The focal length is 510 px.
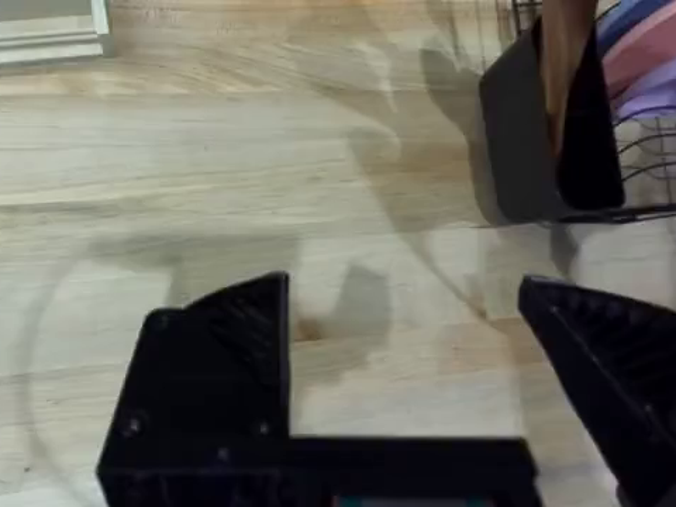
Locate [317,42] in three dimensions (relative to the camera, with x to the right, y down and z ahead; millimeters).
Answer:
(-20, -199, 488)

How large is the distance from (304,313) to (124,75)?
0.860 feet

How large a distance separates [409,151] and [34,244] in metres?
0.345

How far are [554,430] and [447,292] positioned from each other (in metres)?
0.172

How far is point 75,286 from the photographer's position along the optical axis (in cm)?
40.5

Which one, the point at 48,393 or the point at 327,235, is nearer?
the point at 48,393

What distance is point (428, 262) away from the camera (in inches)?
19.60

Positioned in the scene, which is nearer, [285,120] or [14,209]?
[14,209]

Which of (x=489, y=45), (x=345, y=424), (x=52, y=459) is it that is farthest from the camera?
(x=489, y=45)

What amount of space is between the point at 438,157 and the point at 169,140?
0.255 m

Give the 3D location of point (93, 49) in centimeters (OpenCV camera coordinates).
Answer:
(-20.9, -17.5, 42.4)

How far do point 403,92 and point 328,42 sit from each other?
0.282 feet

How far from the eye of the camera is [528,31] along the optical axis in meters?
0.418

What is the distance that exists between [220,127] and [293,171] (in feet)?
0.250

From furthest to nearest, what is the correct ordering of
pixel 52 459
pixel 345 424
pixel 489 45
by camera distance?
pixel 489 45, pixel 345 424, pixel 52 459

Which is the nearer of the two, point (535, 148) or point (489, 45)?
point (535, 148)

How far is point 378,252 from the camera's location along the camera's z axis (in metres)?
0.484

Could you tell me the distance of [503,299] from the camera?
0.517 meters

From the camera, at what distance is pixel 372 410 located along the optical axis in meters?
0.468

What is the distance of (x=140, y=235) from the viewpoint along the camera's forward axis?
424mm

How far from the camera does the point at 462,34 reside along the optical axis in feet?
1.749

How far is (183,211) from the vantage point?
1.432ft

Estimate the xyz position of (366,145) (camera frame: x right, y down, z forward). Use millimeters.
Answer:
(27, -102, 492)
